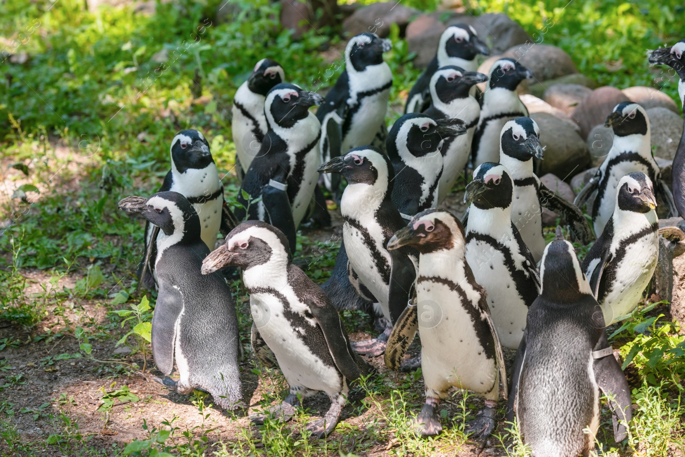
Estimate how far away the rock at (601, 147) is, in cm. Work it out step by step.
Edges: (611, 128), (592, 165)
Physical size ≈ 35.8 cm
Size in pixels = sqrt((611 - 592)^2 + (165 - 128)^2) = 42 px
Focal length ≈ 1380 px
Depth = focal length * physical size / size in pixels = 1380 * 35.8 / 42 = 1176.3 cm
